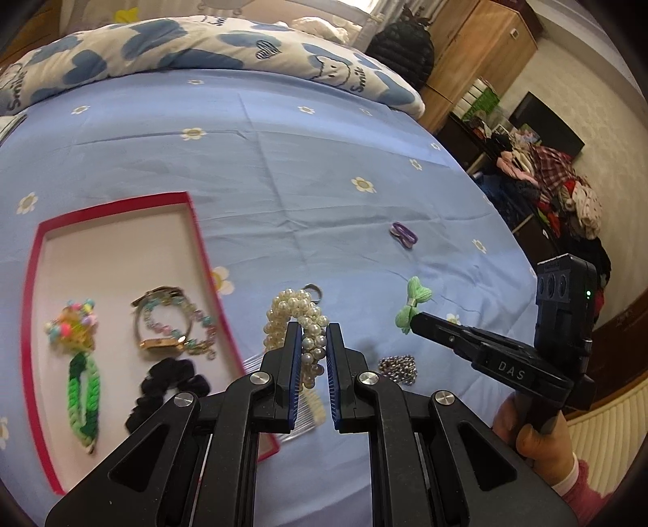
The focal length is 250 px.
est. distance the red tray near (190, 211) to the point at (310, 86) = 0.72 m
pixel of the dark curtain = Not in frame
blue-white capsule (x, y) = Not in view
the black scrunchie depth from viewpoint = 0.16 m
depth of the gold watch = 0.17 m
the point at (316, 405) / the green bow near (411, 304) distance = 0.12 m
